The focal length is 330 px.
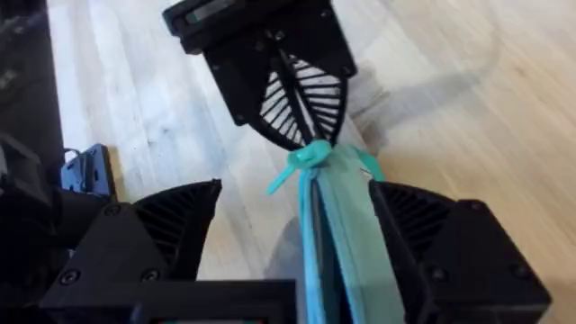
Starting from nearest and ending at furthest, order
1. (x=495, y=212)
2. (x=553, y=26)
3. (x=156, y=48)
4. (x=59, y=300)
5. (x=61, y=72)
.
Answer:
(x=59, y=300) → (x=495, y=212) → (x=553, y=26) → (x=156, y=48) → (x=61, y=72)

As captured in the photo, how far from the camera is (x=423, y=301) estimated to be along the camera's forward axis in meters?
0.105

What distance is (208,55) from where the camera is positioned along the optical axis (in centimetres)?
20.3

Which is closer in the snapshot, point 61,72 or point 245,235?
point 245,235

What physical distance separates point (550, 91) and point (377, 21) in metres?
0.171

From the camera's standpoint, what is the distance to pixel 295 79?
21.2cm

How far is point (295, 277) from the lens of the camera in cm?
29.6

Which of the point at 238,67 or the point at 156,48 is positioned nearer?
the point at 238,67

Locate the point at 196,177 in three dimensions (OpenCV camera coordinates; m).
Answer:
(-0.106, 0.023, 0.367)

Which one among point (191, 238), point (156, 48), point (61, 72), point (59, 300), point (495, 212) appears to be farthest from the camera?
point (61, 72)

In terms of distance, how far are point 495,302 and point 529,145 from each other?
22.0cm

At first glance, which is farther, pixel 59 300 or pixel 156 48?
pixel 156 48

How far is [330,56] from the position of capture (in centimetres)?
19.7

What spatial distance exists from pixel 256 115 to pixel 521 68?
0.238 meters

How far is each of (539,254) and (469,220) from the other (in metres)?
0.164

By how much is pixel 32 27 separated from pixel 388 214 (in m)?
0.714

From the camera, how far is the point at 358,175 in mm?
240

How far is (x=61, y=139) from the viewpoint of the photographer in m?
0.466

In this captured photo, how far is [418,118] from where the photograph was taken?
303 millimetres

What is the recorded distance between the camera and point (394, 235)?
0.462ft

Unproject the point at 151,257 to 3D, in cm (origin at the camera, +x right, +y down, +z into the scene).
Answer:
(-5.0, 3.6, 11.7)

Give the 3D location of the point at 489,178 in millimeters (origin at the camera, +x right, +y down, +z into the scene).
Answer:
(160, 17, 267)

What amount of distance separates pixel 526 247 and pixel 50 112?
1.987 feet
